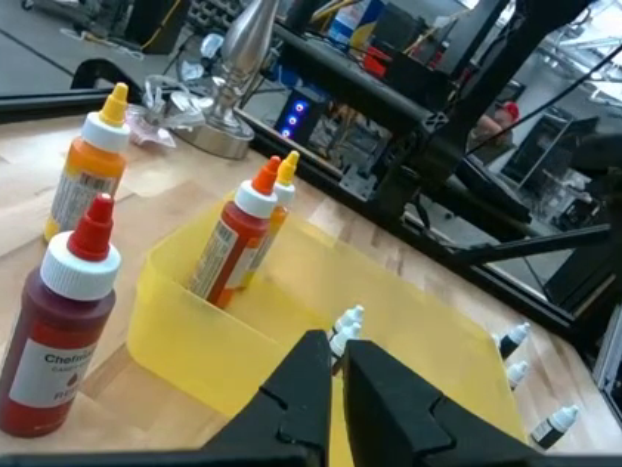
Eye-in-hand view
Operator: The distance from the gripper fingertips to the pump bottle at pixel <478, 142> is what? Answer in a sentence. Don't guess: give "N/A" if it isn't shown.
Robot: N/A
